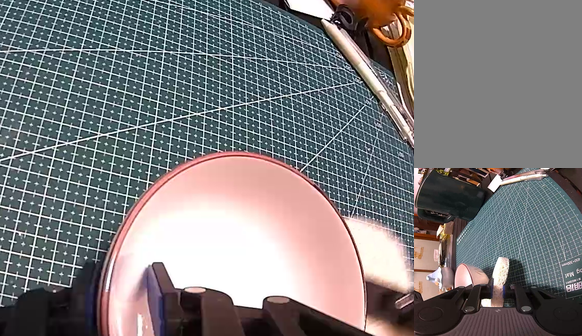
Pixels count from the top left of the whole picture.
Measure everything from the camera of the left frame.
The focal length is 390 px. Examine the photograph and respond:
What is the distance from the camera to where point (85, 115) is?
187 millimetres

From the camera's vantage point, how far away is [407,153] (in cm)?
32.6

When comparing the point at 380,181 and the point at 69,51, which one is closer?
the point at 69,51

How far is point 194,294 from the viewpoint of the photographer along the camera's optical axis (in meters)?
0.103

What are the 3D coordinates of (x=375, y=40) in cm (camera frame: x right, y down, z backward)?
(19.4, -14.0, -38.4)

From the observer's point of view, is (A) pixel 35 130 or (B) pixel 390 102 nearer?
(A) pixel 35 130

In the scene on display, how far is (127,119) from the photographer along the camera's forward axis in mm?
198

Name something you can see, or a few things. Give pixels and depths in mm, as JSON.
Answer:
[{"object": "green cutting mat", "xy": [24, 75], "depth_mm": 178}, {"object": "bowl", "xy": [235, 244], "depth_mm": 156}]

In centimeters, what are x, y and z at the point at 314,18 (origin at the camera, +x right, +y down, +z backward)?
(10.7, -13.9, -33.4)

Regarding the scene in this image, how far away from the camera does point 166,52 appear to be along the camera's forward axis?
0.748 feet

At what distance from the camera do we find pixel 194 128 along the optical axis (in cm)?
21.7

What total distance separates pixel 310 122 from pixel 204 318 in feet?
0.684

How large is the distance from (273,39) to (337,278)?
19.3cm

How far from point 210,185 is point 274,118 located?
125 mm

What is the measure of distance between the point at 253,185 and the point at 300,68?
0.171 m

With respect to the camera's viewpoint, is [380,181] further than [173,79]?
Yes

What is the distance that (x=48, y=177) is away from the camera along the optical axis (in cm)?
16.7

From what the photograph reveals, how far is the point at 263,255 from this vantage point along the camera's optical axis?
16.0 cm
